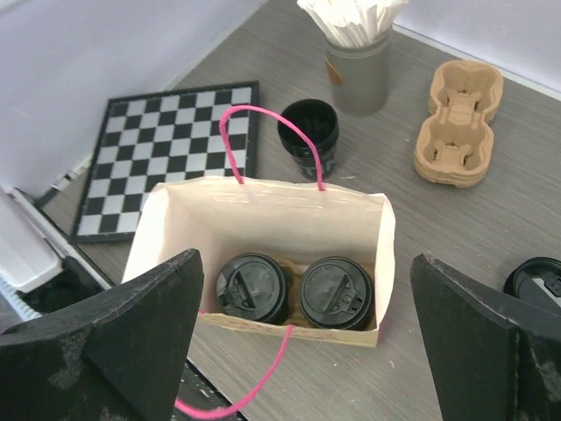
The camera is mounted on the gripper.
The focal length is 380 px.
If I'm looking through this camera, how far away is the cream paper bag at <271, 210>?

38.8 cm

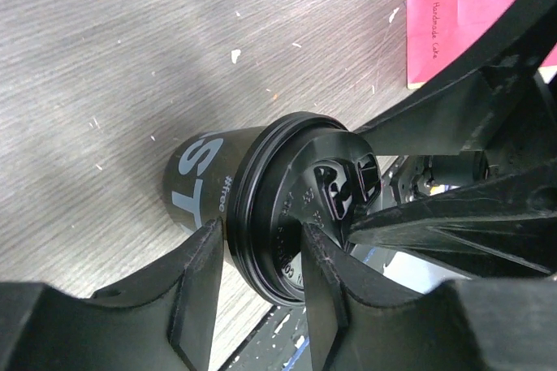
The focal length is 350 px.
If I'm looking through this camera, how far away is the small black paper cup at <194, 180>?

17.8 cm

